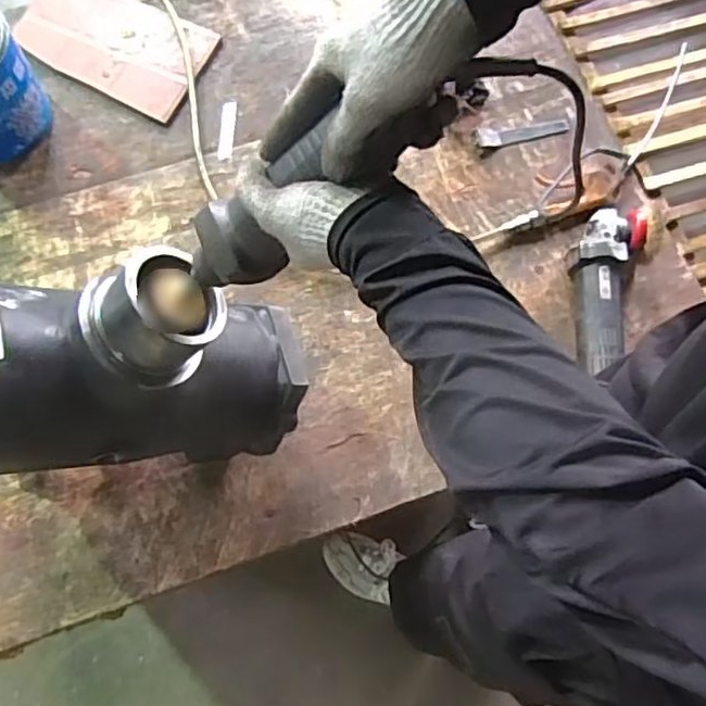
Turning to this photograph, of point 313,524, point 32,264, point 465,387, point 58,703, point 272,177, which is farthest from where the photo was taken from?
point 58,703

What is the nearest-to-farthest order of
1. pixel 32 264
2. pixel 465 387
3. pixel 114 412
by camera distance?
pixel 465 387 → pixel 114 412 → pixel 32 264

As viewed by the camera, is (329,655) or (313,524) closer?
(313,524)

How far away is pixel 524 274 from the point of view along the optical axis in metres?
0.96

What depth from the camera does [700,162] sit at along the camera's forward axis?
1480 millimetres

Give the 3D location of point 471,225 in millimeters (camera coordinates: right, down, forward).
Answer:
(169, -183, 984)

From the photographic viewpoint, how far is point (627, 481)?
289mm

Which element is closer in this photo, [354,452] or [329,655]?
[354,452]

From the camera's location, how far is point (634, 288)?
956 mm

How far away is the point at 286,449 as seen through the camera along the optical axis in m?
0.86

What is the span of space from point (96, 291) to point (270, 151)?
229 millimetres

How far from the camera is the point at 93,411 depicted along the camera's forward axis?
61.9cm

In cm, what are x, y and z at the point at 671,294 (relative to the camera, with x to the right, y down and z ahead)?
(43.8, -8.0, 95.1)

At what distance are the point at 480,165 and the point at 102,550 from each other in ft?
2.39

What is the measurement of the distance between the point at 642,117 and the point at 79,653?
1555 mm

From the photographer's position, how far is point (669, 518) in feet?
0.85

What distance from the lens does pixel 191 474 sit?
84.1cm

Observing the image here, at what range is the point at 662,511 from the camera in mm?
265

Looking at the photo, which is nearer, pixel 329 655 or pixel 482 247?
pixel 482 247

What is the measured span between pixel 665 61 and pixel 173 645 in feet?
5.22

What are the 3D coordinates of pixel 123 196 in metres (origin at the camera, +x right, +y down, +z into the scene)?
(-0.329, -0.223, 0.962)

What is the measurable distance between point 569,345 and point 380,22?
0.64 metres

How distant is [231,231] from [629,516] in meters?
0.34
